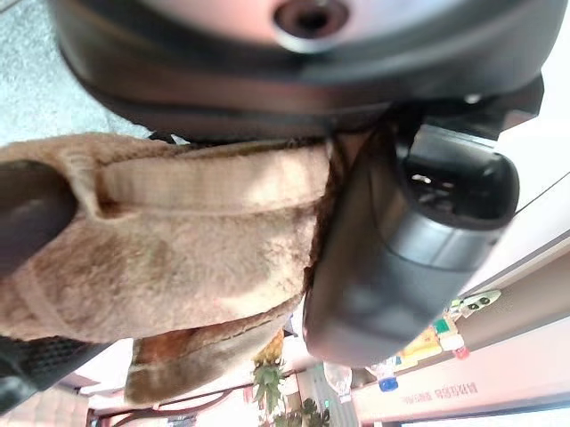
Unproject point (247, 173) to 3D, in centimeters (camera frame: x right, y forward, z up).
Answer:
(-1.4, 7.1, 1.4)

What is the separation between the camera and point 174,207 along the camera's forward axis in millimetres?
76

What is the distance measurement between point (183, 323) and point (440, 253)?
74 millimetres

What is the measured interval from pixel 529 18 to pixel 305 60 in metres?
0.038

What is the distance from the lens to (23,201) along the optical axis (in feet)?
0.198

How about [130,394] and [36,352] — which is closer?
[130,394]

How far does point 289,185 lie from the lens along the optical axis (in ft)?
0.240

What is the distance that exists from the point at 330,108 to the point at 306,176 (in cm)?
1.8

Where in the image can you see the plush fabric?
[188,250]

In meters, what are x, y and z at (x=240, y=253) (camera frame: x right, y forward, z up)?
(-0.018, 0.082, -0.009)

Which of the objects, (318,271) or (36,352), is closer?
(318,271)

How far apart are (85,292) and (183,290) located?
0.095 feet

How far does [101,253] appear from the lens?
0.077 m

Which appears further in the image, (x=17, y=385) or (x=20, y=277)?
(x=17, y=385)

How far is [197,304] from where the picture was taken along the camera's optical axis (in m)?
0.081

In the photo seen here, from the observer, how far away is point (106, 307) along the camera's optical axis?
80 millimetres

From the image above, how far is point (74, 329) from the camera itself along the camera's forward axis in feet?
0.264

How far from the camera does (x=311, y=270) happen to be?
86 millimetres
